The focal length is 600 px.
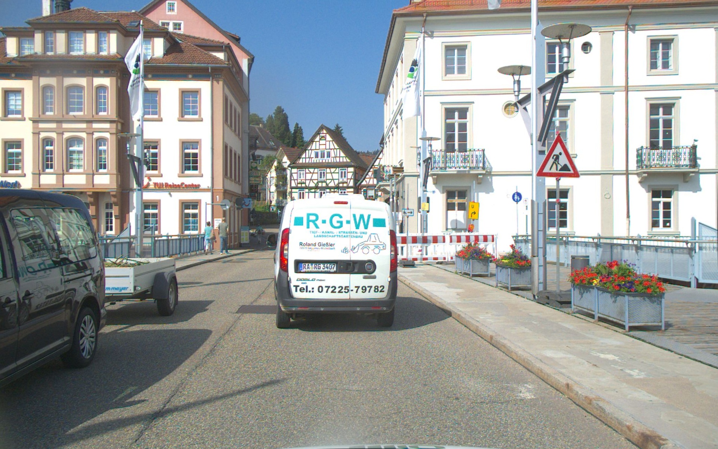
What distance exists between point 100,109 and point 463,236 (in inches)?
969

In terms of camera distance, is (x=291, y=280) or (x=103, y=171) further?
(x=103, y=171)

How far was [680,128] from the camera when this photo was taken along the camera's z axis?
87.0 feet

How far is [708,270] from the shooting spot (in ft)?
42.7

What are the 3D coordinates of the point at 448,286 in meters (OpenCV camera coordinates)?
(1.95, 1.44, 14.02)

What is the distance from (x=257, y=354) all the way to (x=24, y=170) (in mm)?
35263

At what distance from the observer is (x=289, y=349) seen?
24.5 ft

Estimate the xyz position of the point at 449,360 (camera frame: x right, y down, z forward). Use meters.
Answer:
(0.96, 1.51, 6.85)

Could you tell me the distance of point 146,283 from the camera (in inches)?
362

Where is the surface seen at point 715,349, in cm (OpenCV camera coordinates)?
(400, 139, 689)

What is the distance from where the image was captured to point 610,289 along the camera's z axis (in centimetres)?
845

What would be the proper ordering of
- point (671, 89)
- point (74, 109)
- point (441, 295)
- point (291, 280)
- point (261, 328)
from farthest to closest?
1. point (74, 109)
2. point (671, 89)
3. point (441, 295)
4. point (261, 328)
5. point (291, 280)

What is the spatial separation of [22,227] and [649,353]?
6472 millimetres

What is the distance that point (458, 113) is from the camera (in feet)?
91.1

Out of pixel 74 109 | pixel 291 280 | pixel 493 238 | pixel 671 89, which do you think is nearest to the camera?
pixel 291 280

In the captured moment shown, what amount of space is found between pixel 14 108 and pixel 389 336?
36566 millimetres

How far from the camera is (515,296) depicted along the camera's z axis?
11799 millimetres

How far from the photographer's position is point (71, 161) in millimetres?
35836

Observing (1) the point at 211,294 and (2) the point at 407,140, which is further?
(2) the point at 407,140

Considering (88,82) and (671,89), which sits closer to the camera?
(671,89)

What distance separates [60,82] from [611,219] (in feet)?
102

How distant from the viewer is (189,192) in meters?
36.5

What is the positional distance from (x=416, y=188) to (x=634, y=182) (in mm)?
9645
